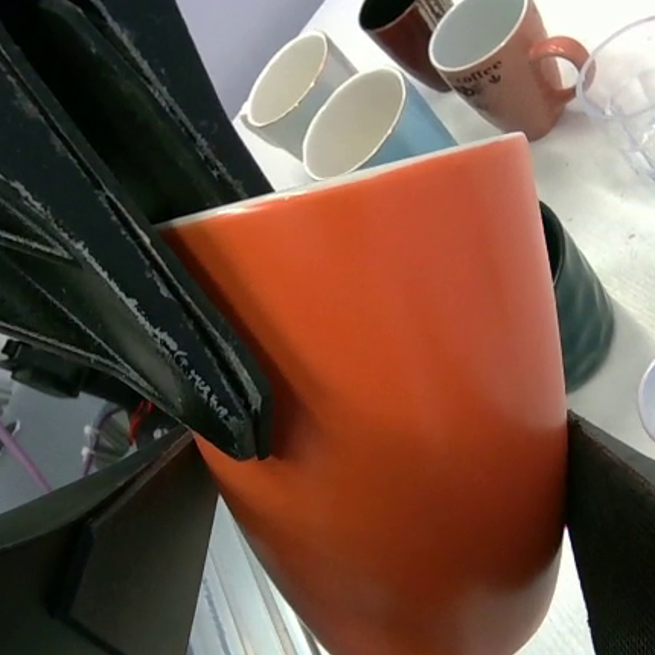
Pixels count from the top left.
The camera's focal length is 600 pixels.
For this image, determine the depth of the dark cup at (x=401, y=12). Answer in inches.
Roughly 18.1 inches from the viewpoint.
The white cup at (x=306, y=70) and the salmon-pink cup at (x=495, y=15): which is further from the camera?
The white cup, I'd say.
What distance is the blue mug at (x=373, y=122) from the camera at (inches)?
Approximately 15.1 inches.
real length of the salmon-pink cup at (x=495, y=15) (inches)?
It measures roughly 3.9 inches.
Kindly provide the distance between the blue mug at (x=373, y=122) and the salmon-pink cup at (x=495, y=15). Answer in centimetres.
Just about 10.3 centimetres.
